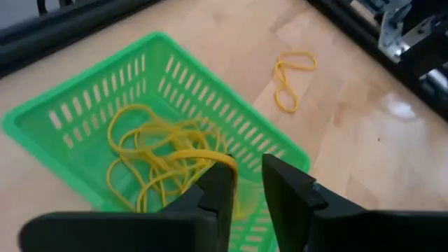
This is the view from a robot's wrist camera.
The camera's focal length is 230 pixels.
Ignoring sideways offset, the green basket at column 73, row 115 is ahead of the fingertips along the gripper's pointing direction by 33 millimetres.
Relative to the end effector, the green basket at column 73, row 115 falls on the left.
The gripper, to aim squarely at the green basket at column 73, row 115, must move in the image up.
